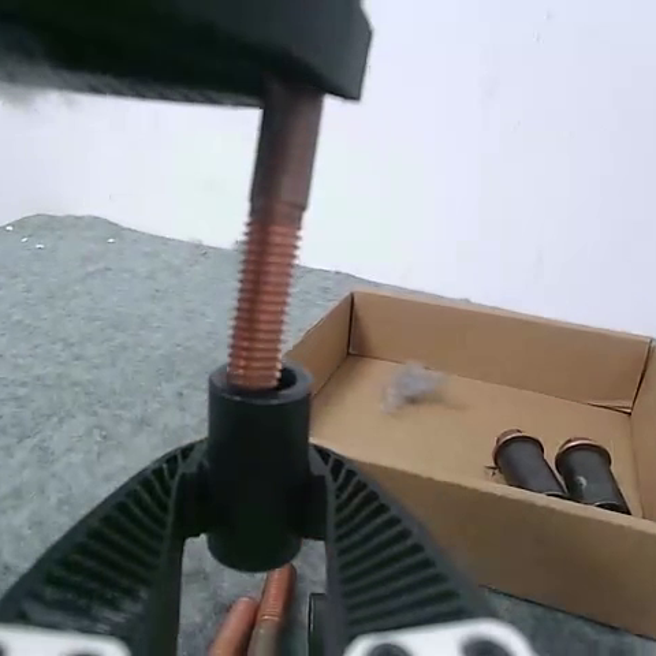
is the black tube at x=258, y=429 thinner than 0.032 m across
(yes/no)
yes

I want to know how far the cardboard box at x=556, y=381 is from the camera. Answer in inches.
12.6 in

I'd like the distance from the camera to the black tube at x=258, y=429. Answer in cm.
10.3 cm

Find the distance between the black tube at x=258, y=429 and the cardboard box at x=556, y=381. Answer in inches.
10.3 in

